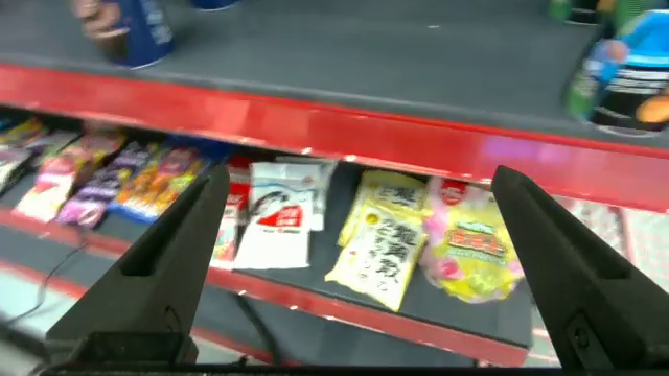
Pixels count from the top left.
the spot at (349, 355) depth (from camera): 90.3 centimeters
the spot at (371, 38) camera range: 32.0 centimeters
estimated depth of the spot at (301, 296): 61.8 centimeters
